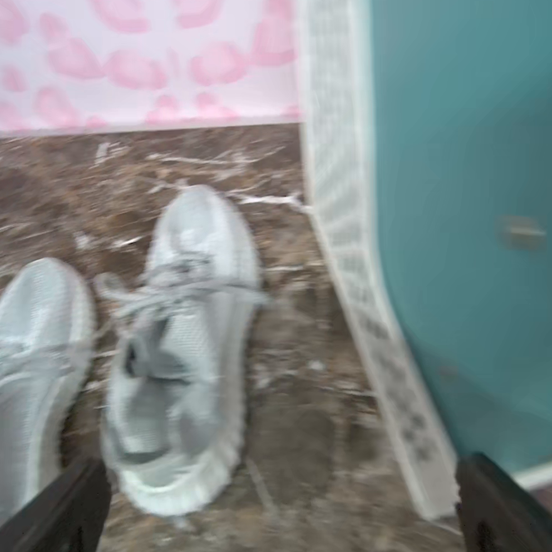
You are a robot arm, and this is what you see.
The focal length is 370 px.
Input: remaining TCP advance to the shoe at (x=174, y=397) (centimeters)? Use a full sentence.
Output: Only counting the approach direction, the shoe at (x=174, y=397) is forward of the fingertip plane by 11.3 cm.
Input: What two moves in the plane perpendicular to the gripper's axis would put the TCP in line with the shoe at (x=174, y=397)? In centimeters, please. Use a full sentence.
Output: The in-plane displacement from the gripper axis to the shoe at (x=174, y=397) amounts to 6.5 cm to the left and 8.7 cm down.
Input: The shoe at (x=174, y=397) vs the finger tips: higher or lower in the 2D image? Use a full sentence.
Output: In the 2D image, the shoe at (x=174, y=397) appears higher than the finger tips.
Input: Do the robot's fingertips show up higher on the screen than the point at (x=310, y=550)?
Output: Yes.
